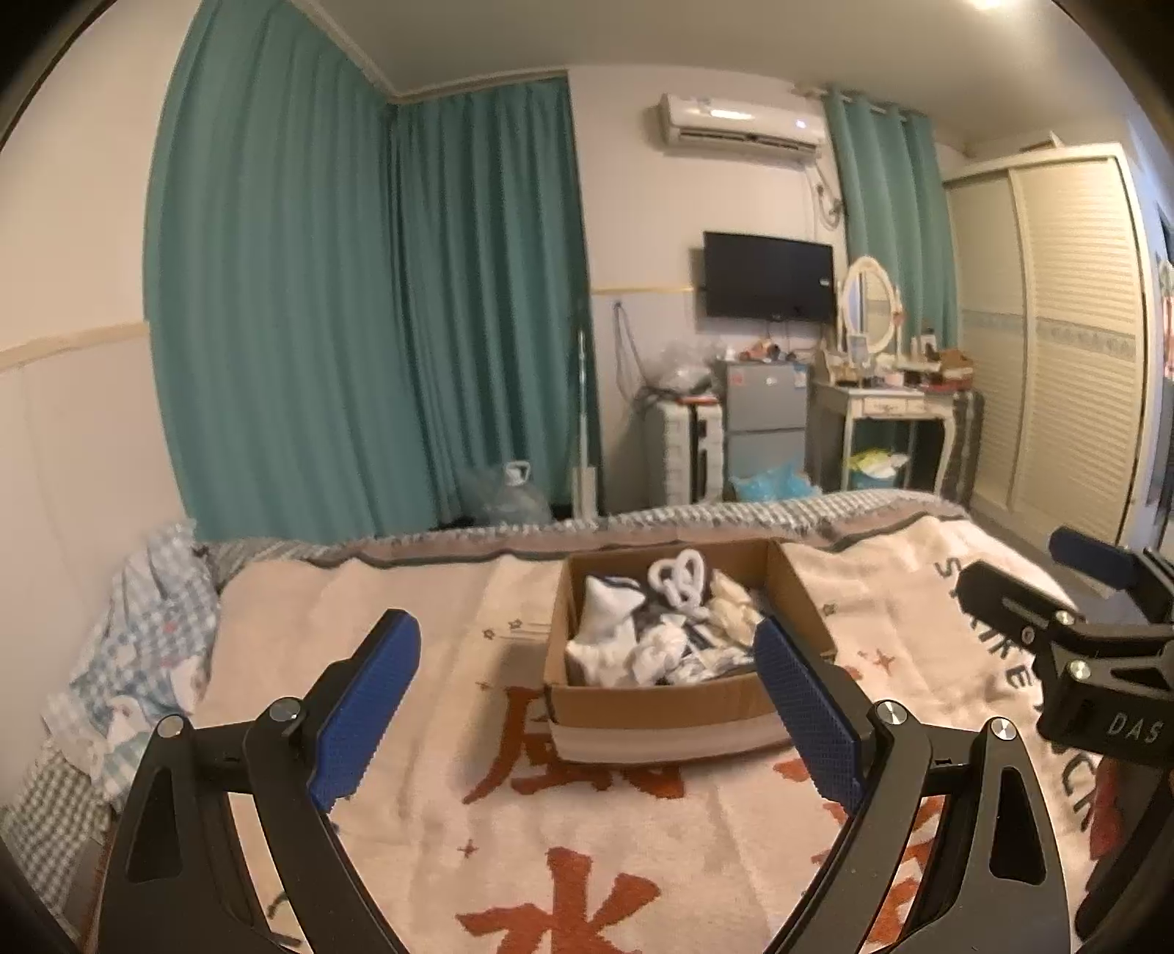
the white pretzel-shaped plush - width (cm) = 5.4
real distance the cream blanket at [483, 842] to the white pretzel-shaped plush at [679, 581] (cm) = 28.7
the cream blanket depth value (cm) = 26.7
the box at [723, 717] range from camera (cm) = 28.3
